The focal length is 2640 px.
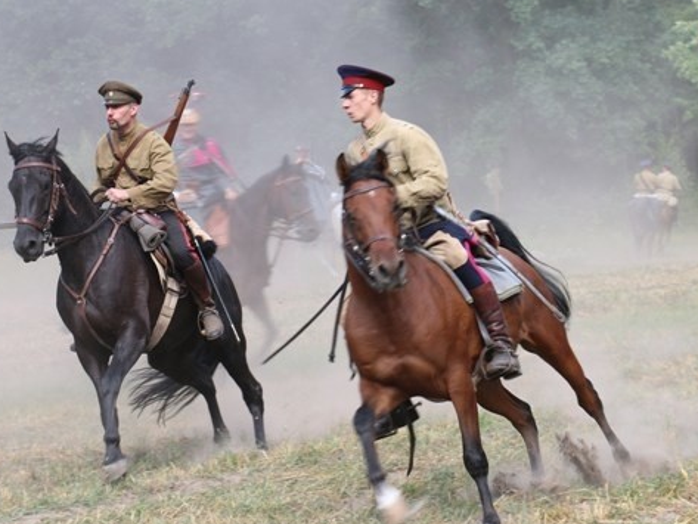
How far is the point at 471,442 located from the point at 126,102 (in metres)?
6.45

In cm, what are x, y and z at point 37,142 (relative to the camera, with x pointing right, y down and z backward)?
(-218, -84, -1849)

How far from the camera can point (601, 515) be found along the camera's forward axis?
44.7 ft

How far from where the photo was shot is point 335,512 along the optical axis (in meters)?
15.0

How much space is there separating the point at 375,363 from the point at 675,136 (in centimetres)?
6291

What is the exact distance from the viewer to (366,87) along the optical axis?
14.7m

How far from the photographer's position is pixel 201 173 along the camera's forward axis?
99.8ft

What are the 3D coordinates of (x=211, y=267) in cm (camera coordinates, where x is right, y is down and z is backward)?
(-111, 5, -2130)

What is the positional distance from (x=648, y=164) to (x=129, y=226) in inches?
1718

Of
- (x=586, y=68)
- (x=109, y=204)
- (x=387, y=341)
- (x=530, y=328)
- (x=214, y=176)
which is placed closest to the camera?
(x=387, y=341)

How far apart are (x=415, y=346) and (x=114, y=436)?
4.81m

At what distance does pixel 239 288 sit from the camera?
29.6 m

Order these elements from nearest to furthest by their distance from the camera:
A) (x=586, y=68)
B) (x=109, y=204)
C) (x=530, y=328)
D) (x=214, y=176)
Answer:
(x=530, y=328) → (x=109, y=204) → (x=214, y=176) → (x=586, y=68)

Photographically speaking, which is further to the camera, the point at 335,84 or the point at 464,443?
the point at 335,84

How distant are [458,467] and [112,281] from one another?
10.9ft

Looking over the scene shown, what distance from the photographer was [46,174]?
1831 centimetres

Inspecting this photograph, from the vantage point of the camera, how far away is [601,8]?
75860mm

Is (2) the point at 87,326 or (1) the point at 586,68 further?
(1) the point at 586,68

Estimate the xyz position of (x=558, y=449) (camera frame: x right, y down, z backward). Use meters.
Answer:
(1.40, 1.25, -17.58)

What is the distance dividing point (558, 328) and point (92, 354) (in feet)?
13.2

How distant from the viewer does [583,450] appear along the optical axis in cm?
1537

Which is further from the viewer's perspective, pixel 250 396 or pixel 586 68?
pixel 586 68

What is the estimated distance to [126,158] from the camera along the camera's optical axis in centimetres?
1960
